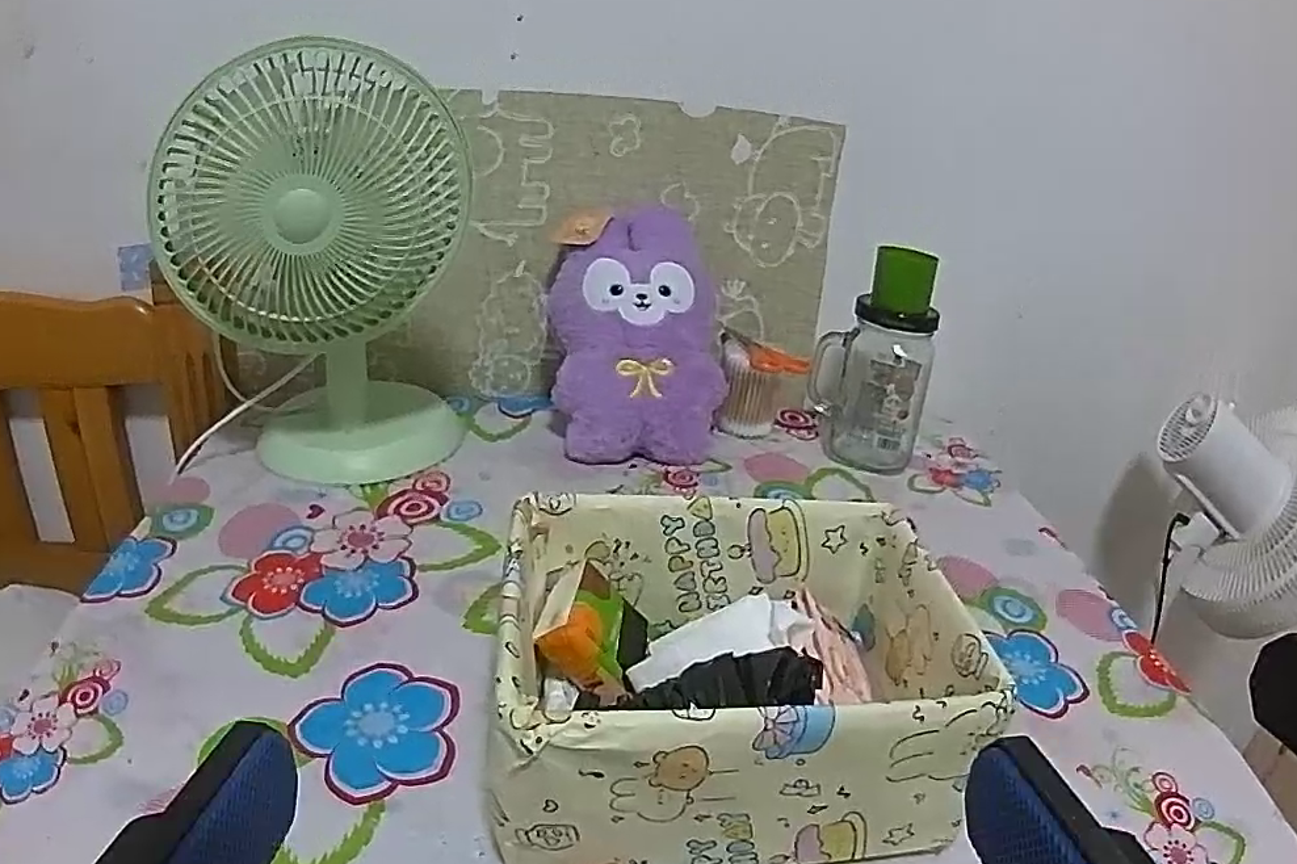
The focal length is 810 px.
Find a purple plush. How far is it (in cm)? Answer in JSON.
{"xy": [629, 301], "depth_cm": 63.2}
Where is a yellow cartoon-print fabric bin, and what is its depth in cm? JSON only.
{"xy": [695, 787], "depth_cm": 27.1}
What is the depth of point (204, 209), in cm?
44.0
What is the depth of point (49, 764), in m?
0.310
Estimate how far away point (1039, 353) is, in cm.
79.2
